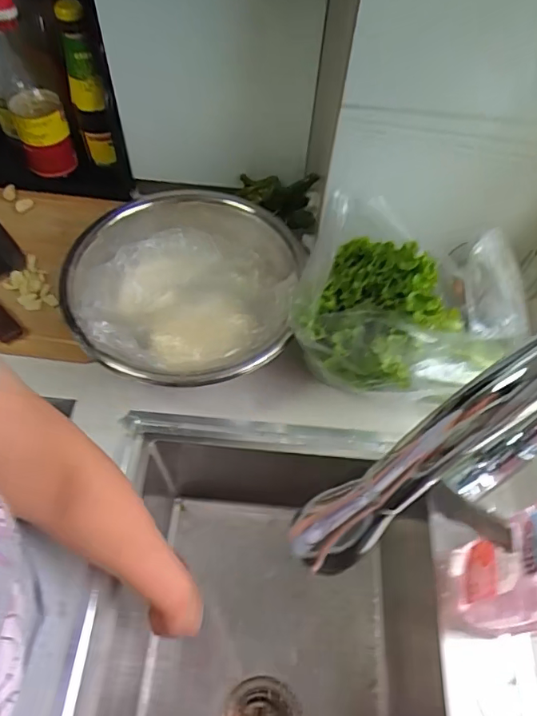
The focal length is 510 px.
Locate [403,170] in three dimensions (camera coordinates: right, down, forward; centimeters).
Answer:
(18.0, -25.0, 67.4)

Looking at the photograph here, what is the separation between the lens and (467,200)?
72.2cm

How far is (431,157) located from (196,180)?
1.420 feet

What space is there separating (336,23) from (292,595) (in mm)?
715

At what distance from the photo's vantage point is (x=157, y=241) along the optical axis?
0.730 m

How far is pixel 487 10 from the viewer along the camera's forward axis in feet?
1.199

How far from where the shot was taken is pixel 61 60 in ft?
2.522

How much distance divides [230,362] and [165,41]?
0.423m

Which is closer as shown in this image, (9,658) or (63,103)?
(9,658)

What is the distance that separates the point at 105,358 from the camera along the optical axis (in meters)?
0.588

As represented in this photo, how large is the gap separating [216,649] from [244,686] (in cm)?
6.0

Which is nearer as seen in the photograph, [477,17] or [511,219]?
[477,17]

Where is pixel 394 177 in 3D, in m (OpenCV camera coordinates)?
(0.174, -0.249, 0.697)

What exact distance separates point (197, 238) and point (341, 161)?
0.238m

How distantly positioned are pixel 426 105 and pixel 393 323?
0.227 metres

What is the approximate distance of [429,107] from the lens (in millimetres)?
527

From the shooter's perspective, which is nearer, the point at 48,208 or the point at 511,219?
the point at 511,219

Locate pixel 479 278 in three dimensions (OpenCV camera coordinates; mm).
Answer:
(186, -70, 444)

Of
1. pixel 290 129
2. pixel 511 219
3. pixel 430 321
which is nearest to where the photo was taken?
pixel 430 321

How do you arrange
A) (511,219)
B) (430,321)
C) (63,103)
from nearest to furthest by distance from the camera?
(430,321)
(511,219)
(63,103)

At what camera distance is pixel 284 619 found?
74.1 centimetres

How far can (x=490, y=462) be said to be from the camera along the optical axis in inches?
19.65

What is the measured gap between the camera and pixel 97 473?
1.472 feet
